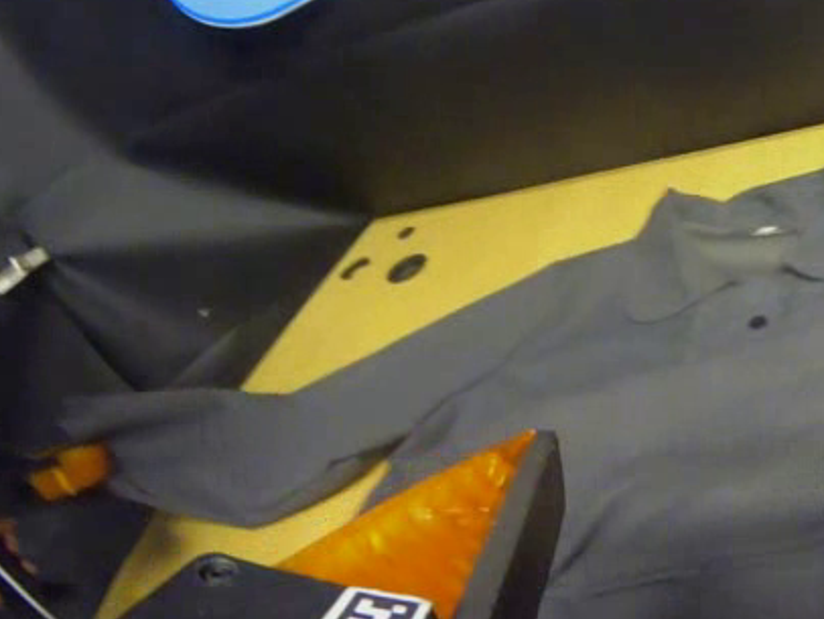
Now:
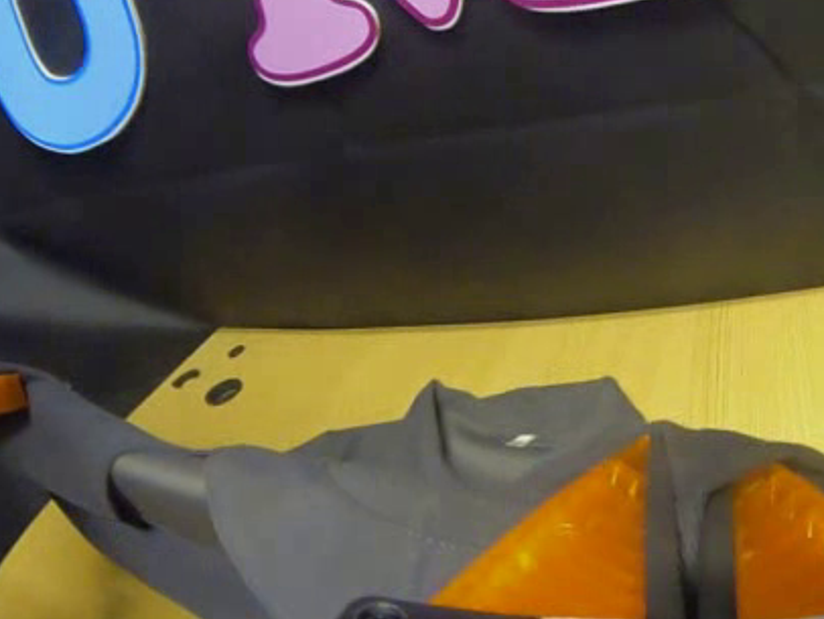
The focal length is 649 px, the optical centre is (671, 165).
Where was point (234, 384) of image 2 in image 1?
[417, 259]
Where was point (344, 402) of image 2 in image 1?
[559, 239]
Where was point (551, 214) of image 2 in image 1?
[778, 23]
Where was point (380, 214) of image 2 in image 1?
[614, 38]
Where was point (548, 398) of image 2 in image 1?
[783, 191]
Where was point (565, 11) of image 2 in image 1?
out of view
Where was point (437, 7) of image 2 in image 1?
out of view
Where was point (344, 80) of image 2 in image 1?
out of view
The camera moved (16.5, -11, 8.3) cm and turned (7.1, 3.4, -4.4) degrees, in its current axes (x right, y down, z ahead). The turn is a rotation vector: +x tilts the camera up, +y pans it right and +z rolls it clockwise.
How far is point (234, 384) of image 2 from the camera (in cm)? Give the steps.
Match in image 1: (417, 259)
Lens distortion: too large to triangulate
Depth by eye ≈ 57.4 cm
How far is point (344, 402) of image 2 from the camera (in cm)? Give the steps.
Match in image 1: (559, 239)
Lens distortion: too large to triangulate
Depth by eye ≈ 52.8 cm
